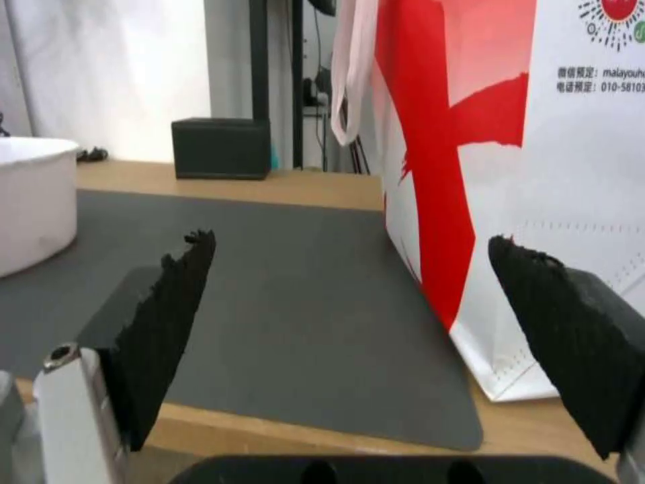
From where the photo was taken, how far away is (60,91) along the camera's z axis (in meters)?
0.898

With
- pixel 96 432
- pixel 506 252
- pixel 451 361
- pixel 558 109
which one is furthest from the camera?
pixel 451 361

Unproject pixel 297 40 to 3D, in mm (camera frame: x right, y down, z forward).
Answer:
(-109, -645, 1398)

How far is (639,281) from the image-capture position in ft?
0.661

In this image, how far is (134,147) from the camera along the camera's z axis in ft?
2.991

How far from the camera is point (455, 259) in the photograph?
23.0 cm

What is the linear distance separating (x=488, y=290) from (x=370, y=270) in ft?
0.555

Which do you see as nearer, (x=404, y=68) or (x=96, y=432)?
(x=96, y=432)

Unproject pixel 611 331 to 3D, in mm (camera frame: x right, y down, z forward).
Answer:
(68, 16, 76)

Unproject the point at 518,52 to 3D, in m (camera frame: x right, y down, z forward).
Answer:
(0.113, -0.081, 0.185)

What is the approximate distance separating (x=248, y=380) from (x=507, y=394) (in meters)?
0.178

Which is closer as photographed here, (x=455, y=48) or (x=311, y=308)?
(x=455, y=48)

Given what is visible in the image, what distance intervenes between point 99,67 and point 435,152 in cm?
97.8

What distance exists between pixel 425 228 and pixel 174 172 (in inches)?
28.03

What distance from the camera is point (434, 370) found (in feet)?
0.799

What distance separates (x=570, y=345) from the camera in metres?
0.087

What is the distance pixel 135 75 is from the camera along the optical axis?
860mm

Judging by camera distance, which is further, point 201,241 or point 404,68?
point 404,68

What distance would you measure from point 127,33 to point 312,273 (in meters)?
0.801

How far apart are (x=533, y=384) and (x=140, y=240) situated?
0.462 m

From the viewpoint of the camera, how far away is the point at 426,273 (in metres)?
0.260

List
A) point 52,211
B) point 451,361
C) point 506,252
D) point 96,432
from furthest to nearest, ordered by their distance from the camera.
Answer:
point 52,211, point 451,361, point 506,252, point 96,432

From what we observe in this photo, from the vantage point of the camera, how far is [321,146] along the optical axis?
2.066m
